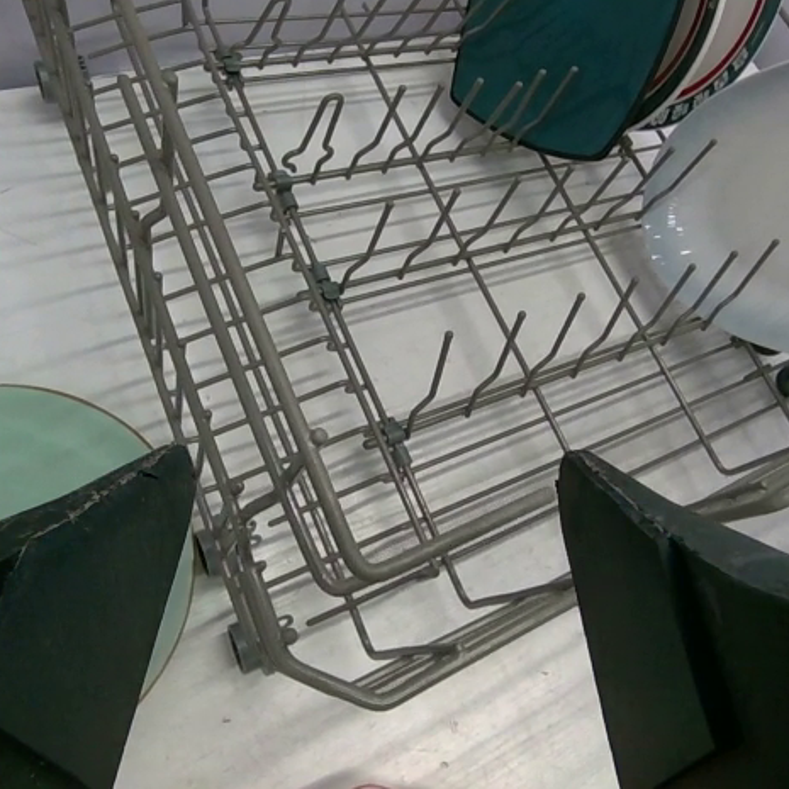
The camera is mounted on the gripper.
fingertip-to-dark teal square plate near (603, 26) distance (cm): 40.3
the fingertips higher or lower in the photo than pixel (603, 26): lower
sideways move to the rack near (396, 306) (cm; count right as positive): +0.4
